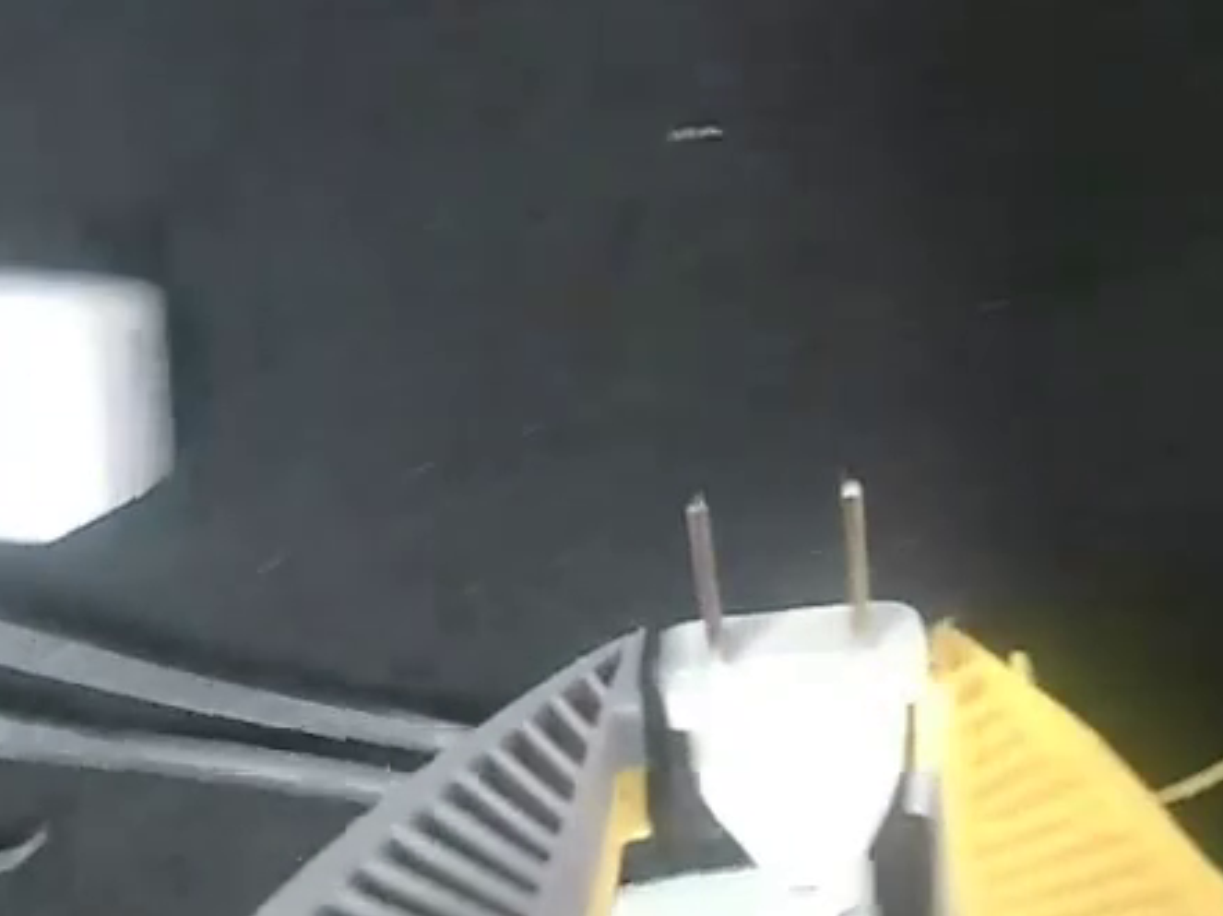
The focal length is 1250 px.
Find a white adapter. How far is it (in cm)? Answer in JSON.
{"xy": [62, 438], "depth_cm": 15.9}
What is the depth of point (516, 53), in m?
0.166
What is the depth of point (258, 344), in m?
0.178
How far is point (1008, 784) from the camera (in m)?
0.107
